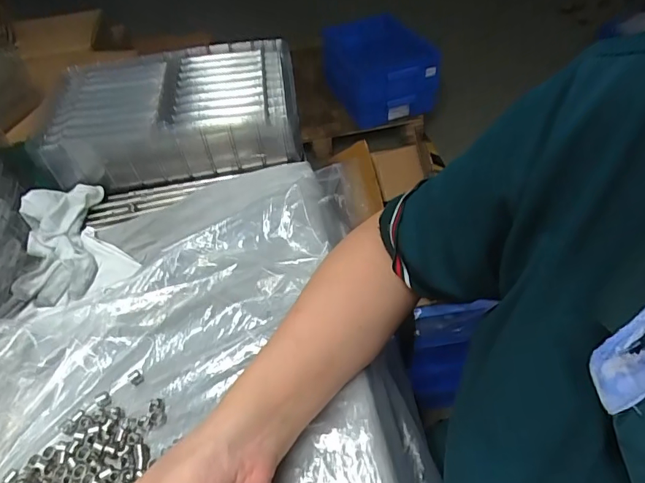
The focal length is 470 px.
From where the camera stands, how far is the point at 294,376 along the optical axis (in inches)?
12.34

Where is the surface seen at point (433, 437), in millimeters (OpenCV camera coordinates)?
(126, 224, 536)

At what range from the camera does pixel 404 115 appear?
1729mm

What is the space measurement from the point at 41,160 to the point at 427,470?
0.486 m

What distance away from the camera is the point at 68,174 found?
20.55 inches

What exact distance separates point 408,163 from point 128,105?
1.715 ft

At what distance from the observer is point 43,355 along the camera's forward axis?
39.3 centimetres

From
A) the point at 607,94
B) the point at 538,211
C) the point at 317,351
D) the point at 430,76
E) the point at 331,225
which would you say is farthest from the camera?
the point at 430,76

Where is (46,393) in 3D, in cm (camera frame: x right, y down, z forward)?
(-22.1, 12.2, 37.7)

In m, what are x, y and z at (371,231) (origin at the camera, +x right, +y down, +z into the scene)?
(0.040, -0.008, 0.383)

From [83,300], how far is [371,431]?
28.3 centimetres

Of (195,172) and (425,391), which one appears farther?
(425,391)

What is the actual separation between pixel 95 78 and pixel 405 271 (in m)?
0.471

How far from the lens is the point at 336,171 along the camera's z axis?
0.496 m

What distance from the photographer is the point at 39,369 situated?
391mm

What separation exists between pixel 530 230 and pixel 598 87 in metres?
0.070

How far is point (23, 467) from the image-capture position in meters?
0.344

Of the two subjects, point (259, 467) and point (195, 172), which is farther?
point (195, 172)

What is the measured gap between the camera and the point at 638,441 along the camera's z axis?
172 mm

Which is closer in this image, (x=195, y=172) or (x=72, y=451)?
(x=72, y=451)

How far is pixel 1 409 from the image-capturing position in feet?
1.238

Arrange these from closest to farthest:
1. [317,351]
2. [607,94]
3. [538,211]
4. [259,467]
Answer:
[607,94] → [538,211] → [259,467] → [317,351]

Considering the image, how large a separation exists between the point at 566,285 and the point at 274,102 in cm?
40.3
